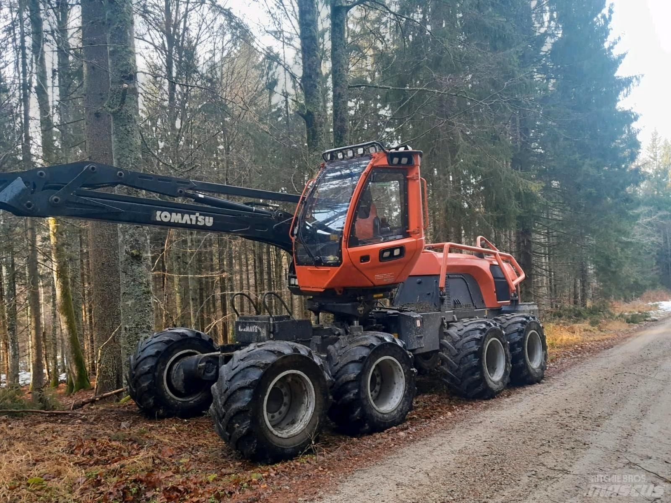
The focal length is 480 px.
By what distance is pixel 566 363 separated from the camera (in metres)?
10.2

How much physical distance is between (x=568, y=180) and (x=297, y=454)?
59.0ft

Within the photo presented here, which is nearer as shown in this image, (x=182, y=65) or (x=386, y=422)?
(x=386, y=422)

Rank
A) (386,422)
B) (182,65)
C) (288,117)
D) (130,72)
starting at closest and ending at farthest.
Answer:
(386,422), (130,72), (182,65), (288,117)

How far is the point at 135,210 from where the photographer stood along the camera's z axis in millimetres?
5223

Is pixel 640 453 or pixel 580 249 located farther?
pixel 580 249

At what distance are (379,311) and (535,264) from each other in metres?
14.9

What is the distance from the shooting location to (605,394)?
279 inches

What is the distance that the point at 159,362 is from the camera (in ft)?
20.0

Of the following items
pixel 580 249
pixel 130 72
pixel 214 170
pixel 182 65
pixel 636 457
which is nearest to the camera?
pixel 636 457

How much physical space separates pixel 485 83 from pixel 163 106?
346 inches

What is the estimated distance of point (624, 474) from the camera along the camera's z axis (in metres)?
4.19

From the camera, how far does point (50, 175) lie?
489cm

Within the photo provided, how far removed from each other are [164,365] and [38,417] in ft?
5.29

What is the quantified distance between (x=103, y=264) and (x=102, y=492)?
6078mm

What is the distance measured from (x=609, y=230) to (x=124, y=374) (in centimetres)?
1868

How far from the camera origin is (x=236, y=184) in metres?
14.9

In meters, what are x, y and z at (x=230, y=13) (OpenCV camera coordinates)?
(-1.91, -4.34, 8.76)

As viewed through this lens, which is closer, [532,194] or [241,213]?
[241,213]

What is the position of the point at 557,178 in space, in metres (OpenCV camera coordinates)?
(8.88, -2.92, 19.19)

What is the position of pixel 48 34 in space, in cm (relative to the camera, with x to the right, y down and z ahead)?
(-512, -388, 858)

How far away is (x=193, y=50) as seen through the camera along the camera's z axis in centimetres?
1185

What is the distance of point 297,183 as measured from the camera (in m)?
12.5
